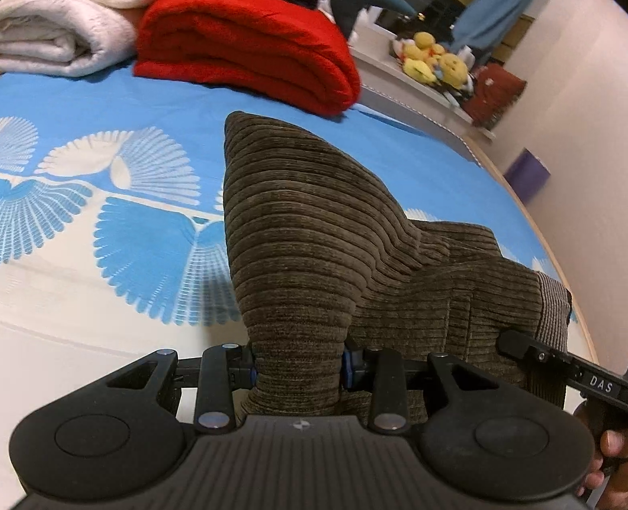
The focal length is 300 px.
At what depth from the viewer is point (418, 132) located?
99.3 centimetres

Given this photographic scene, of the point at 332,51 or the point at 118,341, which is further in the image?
the point at 332,51

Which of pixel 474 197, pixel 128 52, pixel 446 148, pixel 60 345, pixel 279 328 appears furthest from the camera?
pixel 446 148

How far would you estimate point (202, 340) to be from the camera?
0.886 ft

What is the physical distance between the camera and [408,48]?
1138 mm

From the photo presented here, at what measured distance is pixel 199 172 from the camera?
16.21 inches

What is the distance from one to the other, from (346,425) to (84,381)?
25.6cm

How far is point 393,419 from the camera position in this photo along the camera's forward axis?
60mm

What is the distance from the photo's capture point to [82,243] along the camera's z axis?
262 millimetres

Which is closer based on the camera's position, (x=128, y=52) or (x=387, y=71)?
(x=128, y=52)

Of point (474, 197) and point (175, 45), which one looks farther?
point (474, 197)

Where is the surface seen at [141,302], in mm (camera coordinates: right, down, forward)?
(-173, 47, 263)

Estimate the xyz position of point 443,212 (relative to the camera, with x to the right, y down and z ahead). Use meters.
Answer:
(0.314, -0.103, 0.672)

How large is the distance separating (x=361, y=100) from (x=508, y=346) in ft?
3.31

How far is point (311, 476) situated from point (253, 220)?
0.10 meters

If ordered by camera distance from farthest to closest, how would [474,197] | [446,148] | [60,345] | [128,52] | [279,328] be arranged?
[446,148], [474,197], [128,52], [60,345], [279,328]

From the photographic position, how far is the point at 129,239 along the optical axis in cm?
29.6

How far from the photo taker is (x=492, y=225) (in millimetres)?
789

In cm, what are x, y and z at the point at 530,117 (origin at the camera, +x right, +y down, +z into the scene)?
(114.5, -73.0, 113.9)

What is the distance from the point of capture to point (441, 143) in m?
1.07

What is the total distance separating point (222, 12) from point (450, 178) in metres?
0.79

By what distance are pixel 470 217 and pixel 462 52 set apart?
1.35 meters

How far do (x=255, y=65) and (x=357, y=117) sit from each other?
368mm
